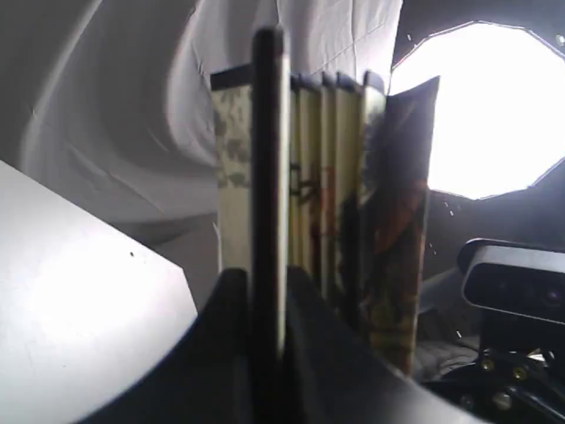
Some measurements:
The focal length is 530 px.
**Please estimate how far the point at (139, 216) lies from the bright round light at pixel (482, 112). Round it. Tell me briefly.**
Approximately 1.6 metres.

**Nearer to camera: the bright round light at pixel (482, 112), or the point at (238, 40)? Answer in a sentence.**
The closer one is the point at (238, 40).

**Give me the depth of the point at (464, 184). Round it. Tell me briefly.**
About 2.4 metres from the camera.

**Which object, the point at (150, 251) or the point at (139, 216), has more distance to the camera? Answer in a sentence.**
The point at (139, 216) is the farther one.

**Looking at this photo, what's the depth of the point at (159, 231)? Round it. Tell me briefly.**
2.2 metres or so.

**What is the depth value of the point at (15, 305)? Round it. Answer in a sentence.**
It's 0.3 metres away.

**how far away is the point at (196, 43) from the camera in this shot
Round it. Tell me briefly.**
Close to 1.4 metres.

